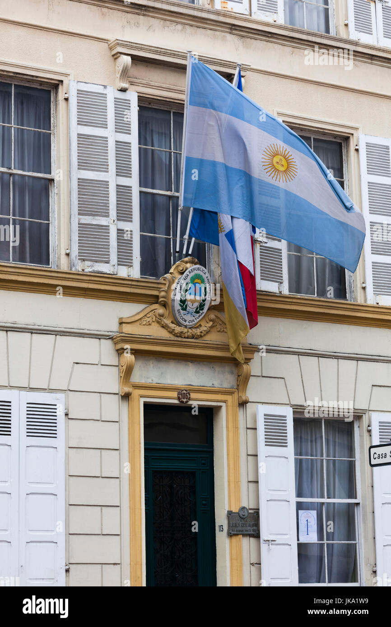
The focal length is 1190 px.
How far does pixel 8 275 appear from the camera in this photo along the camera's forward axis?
13.0 metres

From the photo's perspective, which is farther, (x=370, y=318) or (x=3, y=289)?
(x=370, y=318)

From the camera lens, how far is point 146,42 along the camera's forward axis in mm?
14672

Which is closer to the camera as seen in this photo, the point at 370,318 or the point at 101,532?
the point at 101,532

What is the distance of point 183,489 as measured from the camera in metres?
14.2

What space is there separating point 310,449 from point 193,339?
2300 mm

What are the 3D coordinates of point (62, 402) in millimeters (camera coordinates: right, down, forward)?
(-1469, 980, 13195)

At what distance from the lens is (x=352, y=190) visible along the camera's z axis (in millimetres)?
16031

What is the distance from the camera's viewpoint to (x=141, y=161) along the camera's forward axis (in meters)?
14.6

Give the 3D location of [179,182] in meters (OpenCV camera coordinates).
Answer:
(-0.19, -1.63, 14.77)

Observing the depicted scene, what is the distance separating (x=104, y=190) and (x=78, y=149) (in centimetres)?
56

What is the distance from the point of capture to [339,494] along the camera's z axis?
15.2 m

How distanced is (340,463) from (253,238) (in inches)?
123

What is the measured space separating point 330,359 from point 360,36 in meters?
4.69

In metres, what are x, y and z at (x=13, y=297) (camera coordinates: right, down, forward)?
(-2.01, -0.18, 13.16)

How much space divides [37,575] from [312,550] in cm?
379

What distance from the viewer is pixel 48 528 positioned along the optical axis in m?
12.8

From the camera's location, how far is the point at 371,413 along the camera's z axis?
15.4 metres

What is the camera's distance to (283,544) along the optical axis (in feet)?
46.7
